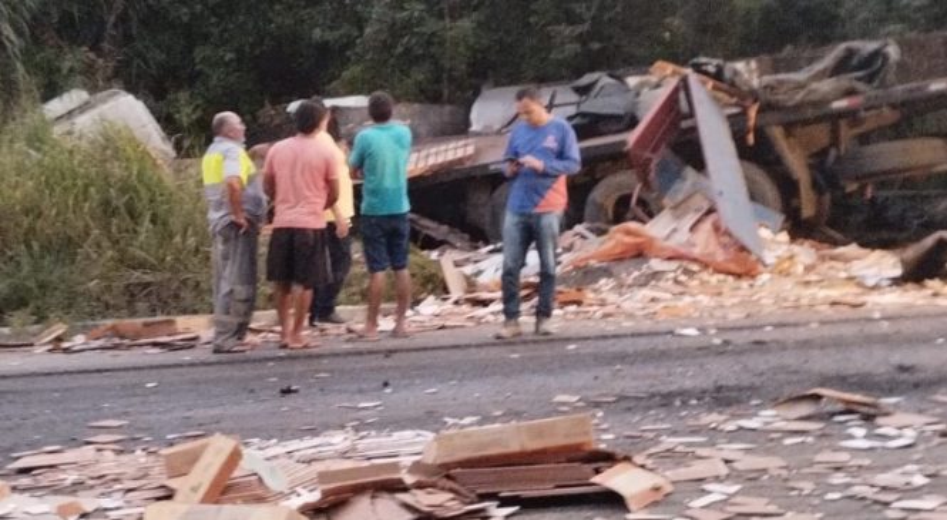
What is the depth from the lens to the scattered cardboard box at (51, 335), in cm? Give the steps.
Edges: (34, 345), (67, 324)
Real size parallel to the image plane ≈ 33.6 cm
Apparent size = √((67 - 34)² + (345 - 324)²) = 39 px
Focal length ≈ 1540 px
Distance from the camera = focal length × real size / apparent size = 1540 × 33.6 / 39 = 1326.8 cm
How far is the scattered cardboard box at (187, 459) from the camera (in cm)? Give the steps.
Edges: (160, 455), (210, 440)
Real size parallel to the image plane ≈ 21.2 cm
Apparent size = √((210 - 160)² + (455 - 440)²) = 52 px
Distance from the camera = focal length × real size / apparent size = 1540 × 21.2 / 52 = 627.8 cm
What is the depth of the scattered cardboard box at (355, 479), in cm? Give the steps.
Edges: (317, 483), (403, 472)
Real size parallel to the image plane ≈ 33.1 cm
Apparent size = √((403 - 317)² + (483 - 472)²) = 87 px
Distance from the camera = focal length × real size / apparent size = 1540 × 33.1 / 87 = 585.9 cm
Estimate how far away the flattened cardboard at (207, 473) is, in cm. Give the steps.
Edges: (232, 437), (190, 504)
Real size parallel to the image plane ≈ 30.5 cm
Apparent size = √((232 - 190)² + (504 - 437)²) = 79 px
Distance from the camera = focal length × real size / apparent size = 1540 × 30.5 / 79 = 594.6 cm
